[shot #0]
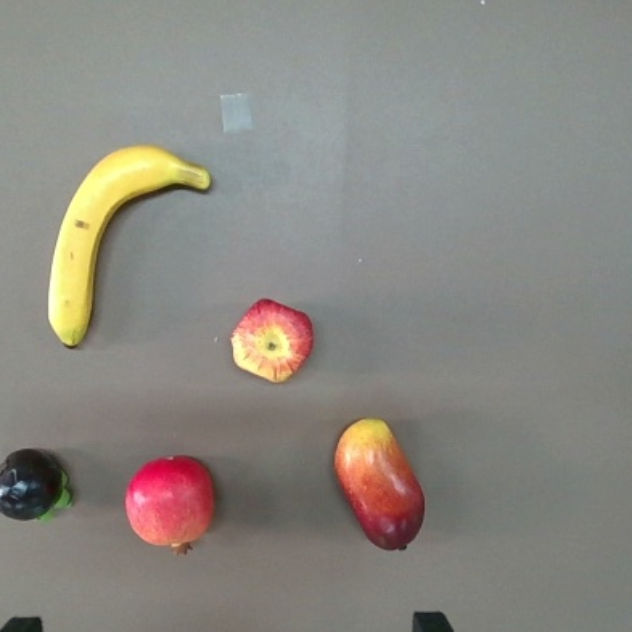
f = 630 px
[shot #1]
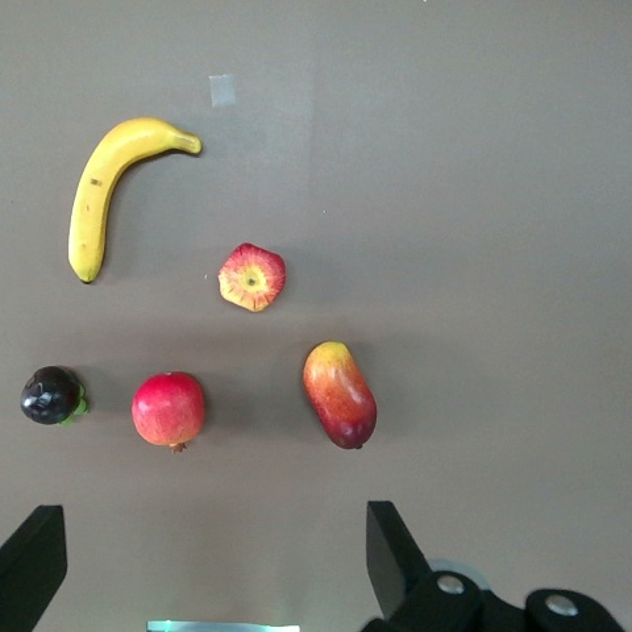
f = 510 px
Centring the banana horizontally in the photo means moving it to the right.
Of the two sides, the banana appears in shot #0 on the left.
